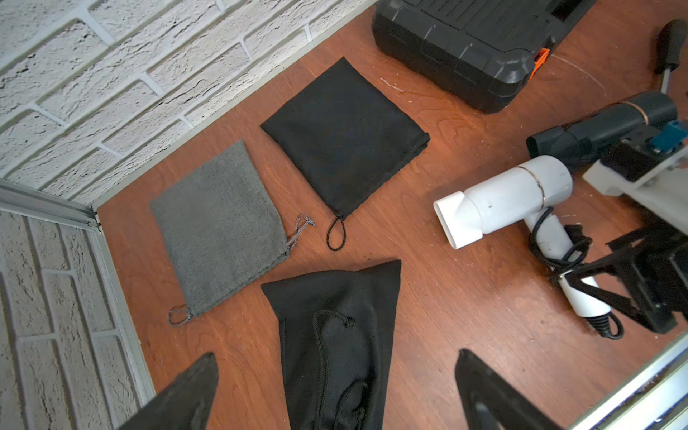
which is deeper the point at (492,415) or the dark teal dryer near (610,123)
Between the point at (492,415) and the dark teal dryer near (610,123), the more distant from the lens is the dark teal dryer near (610,123).
